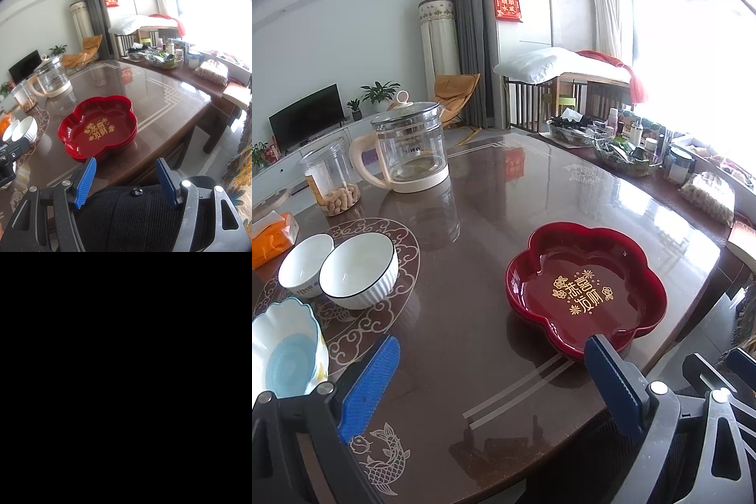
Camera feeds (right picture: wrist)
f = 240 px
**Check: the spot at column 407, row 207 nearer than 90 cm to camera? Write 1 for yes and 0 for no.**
1

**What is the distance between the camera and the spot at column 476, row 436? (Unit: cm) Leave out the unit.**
17.9

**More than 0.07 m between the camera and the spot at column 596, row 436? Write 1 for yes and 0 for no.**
1

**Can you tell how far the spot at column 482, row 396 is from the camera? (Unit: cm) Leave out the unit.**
20.9

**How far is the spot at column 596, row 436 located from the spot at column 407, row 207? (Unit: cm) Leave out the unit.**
47.6

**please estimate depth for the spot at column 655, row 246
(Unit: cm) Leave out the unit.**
36.0

